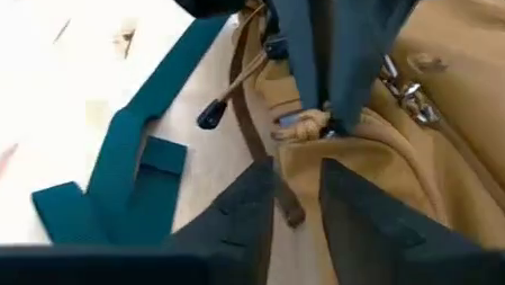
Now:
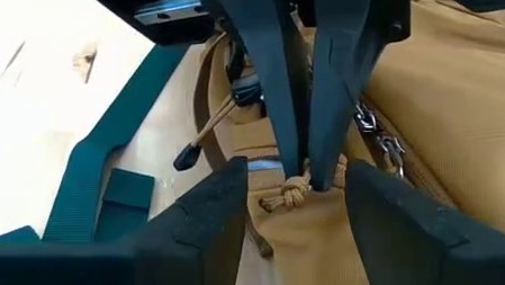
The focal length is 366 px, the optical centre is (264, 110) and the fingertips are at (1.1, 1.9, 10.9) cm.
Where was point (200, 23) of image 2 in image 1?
out of view
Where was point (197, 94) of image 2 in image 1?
[232, 66]
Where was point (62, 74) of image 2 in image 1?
[102, 51]
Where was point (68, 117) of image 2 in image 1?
[107, 89]
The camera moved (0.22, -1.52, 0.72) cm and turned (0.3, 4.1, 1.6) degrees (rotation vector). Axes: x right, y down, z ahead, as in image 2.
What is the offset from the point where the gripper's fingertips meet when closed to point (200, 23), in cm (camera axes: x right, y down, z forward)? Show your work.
Match in image 1: out of view, so can't triangulate
Depth by eye ≈ 18.8 cm
Right of the camera = (x - centre x) * depth / focal length = (200 - 264) * 18.8 / 366 = -3.3 cm
Down from the camera = (y - centre y) * depth / focal length = (23 - 110) * 18.8 / 366 = -4.5 cm
Offset = (right, down, depth) - fingertips = (-3.3, -4.5, 18.8) - (1.1, 1.9, 10.9) = (-4.4, -6.4, 7.9) cm
Between the fingers? no
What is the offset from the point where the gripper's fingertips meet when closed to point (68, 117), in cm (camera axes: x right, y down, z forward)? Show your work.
Match in image 1: (107, 89)
Lens distortion: small
Without the rotation = (107, 89) rotated by (-0.3, -4.1, -1.6) degrees = (74, 95)
Disparity in y = 95 - 117 = -22 px
Pixels from centre = 95 - 110 = -15 px
Depth = (focal length * move down - pixels from centre * move ahead) / disparity = (366 * (-1.52) - (-15) * 0.72) / (-22) = (-556.32 - (-10.8)) / (-22) = -545.52 / (-22) = 24.8 cm
Right of the camera = (x - centre x) * depth / focal length = (68 - 264) * 24.8 / 366 = -13.3 cm
Down from the camera = (y - centre y) * depth / focal length = (117 - 110) * 24.8 / 366 = 0.5 cm
Offset = (right, down, depth) - fingertips = (-13.3, 0.5, 24.8) - (1.1, 1.9, 10.9) = (-14.4, -1.4, 13.9) cm
Between the fingers? no
